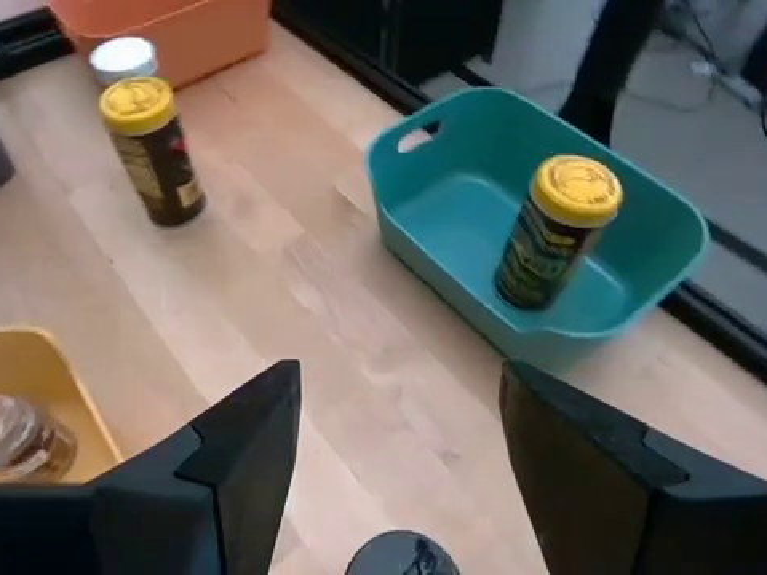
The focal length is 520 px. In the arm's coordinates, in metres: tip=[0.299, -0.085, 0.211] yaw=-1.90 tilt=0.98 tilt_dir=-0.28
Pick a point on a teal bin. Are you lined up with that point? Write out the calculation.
Teal bin: pixel (636, 216)
Going straight down, the gripper lands at: (401, 550)
Error right in the picture ≈ 0.176 m
Error up in the picture ≈ 0.203 m
Picture right, in the arm's axes = (cos(yaw), sin(yaw)) = (cos(-1.90), sin(-1.90)) = (-0.323, -0.946)
Picture up, in the arm's axes = (-sin(yaw), cos(yaw)) = (0.946, -0.323)
Move = error right * picture right + error up * picture up = 0.176 * (-0.323, -0.946) + 0.203 * (0.946, -0.323) = (0.135, -0.232) m
Goal = tip + move = (0.299, -0.085) + (0.135, -0.232) = (0.434, -0.317) m
Length of the move = sqrt(0.135^2 + (-0.232)^2) = 0.268 m
Lined up (within 0.02 m)? 0.268 >= 0.02, so no
